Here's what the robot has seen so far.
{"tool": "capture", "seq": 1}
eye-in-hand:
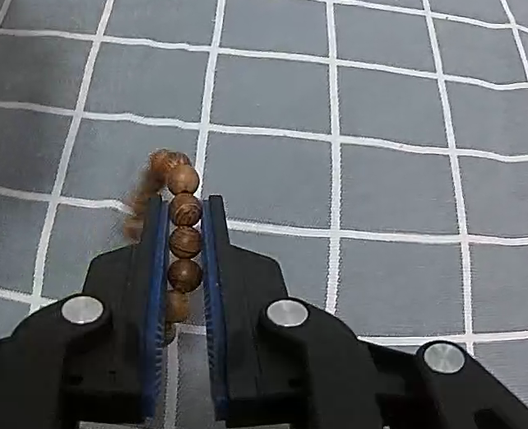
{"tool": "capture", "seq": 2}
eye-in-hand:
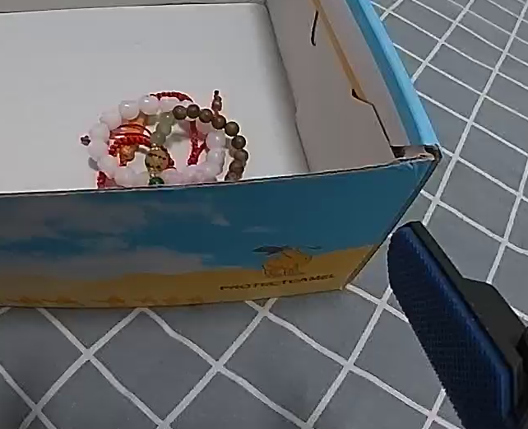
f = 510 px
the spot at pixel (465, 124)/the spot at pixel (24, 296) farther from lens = the spot at pixel (465, 124)
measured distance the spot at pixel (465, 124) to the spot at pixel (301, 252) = 18.4 cm
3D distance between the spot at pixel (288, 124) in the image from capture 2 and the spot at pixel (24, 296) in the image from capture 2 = 17.8 cm
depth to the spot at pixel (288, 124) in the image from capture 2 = 30.1 cm
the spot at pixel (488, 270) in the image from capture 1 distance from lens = 17.4 cm
